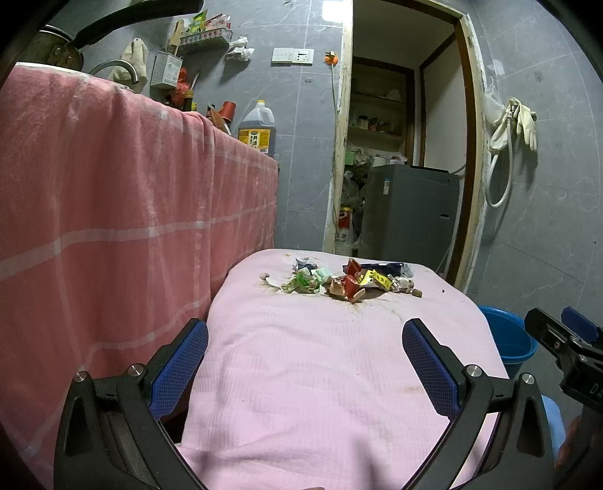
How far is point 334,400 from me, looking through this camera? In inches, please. It's 6.7 inches away.
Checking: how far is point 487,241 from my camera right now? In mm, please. About 876 millimeters.
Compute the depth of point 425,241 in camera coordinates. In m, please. The camera is 1.287 meters from point 425,241.
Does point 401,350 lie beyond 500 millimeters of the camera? no
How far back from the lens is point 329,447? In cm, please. Roughly 12.4 centimeters.
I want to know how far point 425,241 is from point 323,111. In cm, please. Looks like 97.2 centimeters.
